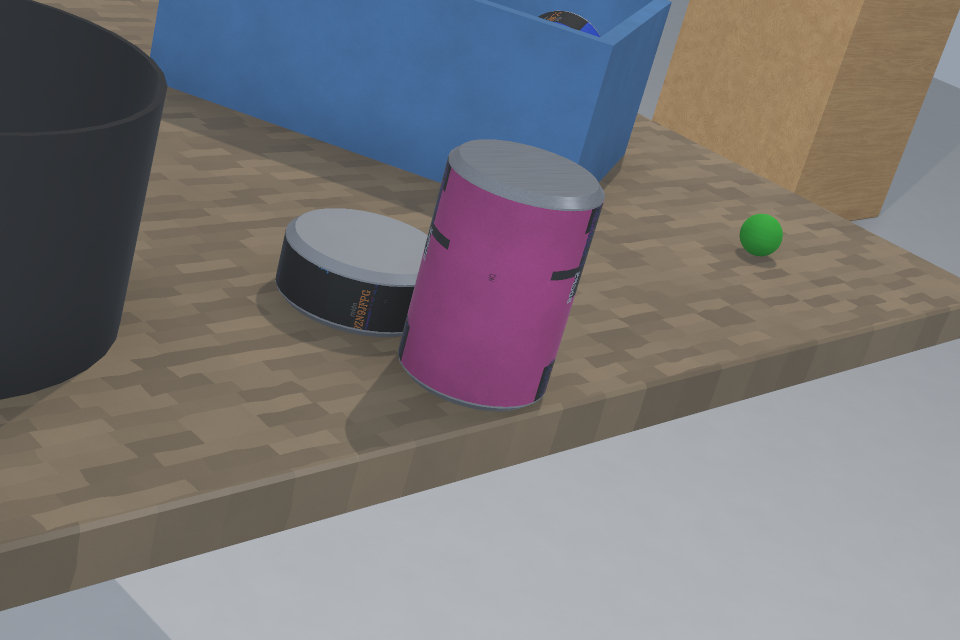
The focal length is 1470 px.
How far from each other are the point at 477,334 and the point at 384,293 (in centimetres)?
6.8

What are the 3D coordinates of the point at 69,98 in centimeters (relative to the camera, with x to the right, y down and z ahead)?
(-19.5, -10.5, 69.7)

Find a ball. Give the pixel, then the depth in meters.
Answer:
(761, 235), 0.966 meters

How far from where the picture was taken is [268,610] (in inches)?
66.39

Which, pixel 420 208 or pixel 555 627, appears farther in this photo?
pixel 555 627

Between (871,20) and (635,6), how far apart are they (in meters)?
2.37

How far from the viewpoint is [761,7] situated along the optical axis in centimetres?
339.5

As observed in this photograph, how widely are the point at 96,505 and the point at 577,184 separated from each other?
0.846 ft

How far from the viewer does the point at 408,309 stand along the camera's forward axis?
0.72 metres

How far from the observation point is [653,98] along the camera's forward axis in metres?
4.28

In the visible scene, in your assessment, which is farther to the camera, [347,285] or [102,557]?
[347,285]

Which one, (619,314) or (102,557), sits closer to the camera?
(102,557)

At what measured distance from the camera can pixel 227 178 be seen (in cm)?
86.8

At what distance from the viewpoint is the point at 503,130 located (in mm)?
931

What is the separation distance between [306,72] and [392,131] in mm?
69

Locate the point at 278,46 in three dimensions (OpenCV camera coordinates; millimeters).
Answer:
(-131, -178, 958)

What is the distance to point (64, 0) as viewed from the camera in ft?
3.65

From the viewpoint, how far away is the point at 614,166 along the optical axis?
1085 millimetres
